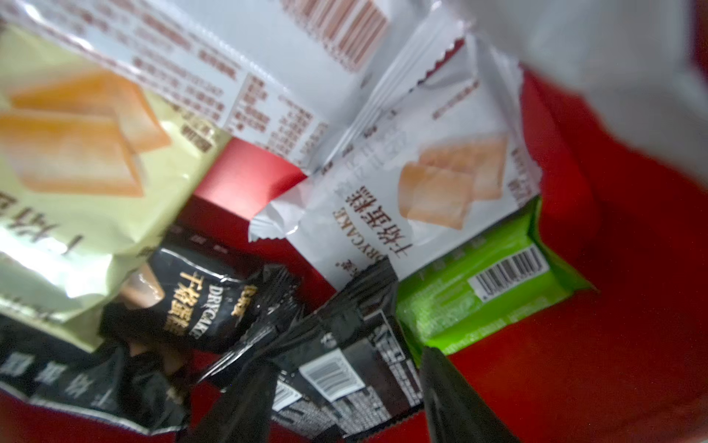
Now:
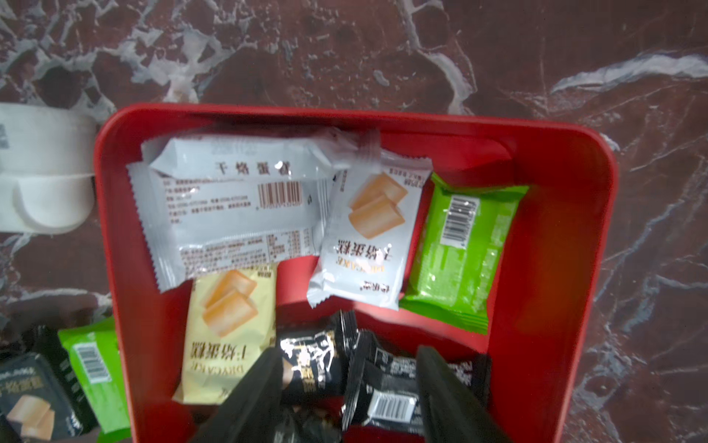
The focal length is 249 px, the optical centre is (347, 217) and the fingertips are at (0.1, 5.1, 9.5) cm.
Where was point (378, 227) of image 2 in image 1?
[425, 211]
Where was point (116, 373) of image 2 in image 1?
out of view
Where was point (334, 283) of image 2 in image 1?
[306, 234]
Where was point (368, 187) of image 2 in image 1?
[468, 148]
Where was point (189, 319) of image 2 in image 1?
out of view
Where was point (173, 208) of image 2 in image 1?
out of view
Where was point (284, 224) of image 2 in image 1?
[297, 83]
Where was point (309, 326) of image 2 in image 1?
[223, 258]
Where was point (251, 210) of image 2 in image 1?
out of view
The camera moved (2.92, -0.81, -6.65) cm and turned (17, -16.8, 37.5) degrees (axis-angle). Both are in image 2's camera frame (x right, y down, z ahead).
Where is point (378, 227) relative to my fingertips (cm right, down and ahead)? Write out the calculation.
Match in image 1: (425, 211)
Lens distortion: small
Without the rotation = (425, 211) rotated by (-17, 16.8, -37.5) degrees = (513, 206)
Shift in x = 513 - 378 = 135 px
Pixels from centre = 513 - 347 = 166 px
Depth = (focal length · move right - pixels from centre · move ahead) / shift = (249 · 2.92 - 166 · (-6.65)) / 135 = (727.08 - (-1103.9)) / 135 = 1830.98 / 135 = 13.6 cm
Right of the camera = (x - centre x) · depth / focal length = (378 - 347) · 13.6 / 249 = 1.7 cm
Down from the camera = (y - centre y) · depth / focal length = (227 - 217) · 13.6 / 249 = 0.5 cm
Offset = (right, down, depth) - fingertips = (1.7, 0.5, 13.6) - (0.1, 5.1, 9.5) = (1.6, -4.6, 4.1) cm
Between the fingers? no
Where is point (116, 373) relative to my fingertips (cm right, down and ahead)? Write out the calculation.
Match in image 1: out of view, so can't triangulate
Depth ≈ 15.2 cm
Right of the camera ≈ -14.2 cm
Down from the camera ≈ 8.9 cm
Offset = (right, down, depth) - fingertips = (-14.2, 8.9, 15.2) - (0.1, 5.1, 9.5) = (-14.3, 3.8, 5.7) cm
Between the fingers? no
